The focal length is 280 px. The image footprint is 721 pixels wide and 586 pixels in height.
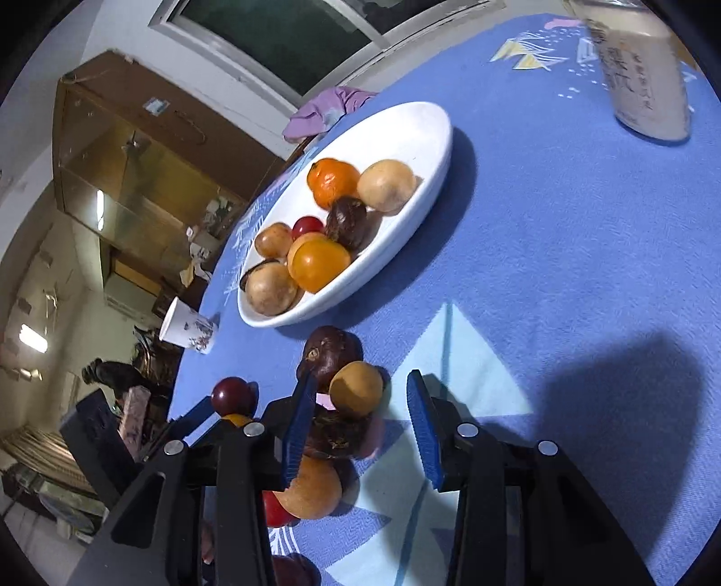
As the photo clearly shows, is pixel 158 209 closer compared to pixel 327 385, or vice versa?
pixel 327 385

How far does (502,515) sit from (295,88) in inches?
64.18

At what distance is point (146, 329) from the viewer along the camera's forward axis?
347.6 centimetres

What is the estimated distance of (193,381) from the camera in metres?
0.38

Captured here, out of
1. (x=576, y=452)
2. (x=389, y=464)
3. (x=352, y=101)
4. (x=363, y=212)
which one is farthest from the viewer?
(x=352, y=101)

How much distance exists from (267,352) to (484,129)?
0.900 ft

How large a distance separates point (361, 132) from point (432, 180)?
0.20 meters

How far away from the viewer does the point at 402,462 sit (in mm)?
116

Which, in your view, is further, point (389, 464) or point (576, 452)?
point (389, 464)

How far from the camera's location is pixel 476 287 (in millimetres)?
131

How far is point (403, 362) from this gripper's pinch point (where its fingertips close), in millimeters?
25

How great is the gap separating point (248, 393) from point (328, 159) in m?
0.24

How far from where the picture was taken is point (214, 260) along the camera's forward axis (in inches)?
50.34

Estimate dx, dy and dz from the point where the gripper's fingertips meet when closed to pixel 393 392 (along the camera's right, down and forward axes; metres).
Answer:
(0.015, 0.008, 0.009)

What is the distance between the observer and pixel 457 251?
14.9cm

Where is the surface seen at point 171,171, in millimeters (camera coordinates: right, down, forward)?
(-909, -649, 975)

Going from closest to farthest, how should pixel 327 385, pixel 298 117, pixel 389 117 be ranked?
pixel 327 385 < pixel 389 117 < pixel 298 117

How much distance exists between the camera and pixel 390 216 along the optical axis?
191mm

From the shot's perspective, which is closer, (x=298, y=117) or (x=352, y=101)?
(x=352, y=101)

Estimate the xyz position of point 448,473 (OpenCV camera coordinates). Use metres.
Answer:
(0.023, 0.044, 0.062)

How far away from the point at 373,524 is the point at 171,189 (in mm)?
1561

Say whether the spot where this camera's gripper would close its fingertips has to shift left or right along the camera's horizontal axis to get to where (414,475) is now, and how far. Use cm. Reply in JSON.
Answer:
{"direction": "right", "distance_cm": 2.3}

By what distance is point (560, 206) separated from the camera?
11.1cm

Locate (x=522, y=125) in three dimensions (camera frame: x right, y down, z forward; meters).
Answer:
(0.120, -0.137, 0.149)

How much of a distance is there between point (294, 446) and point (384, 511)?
0.07m

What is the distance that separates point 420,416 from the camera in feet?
0.30

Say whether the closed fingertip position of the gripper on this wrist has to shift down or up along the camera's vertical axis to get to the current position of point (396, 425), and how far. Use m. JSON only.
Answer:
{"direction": "down", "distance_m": 0.022}
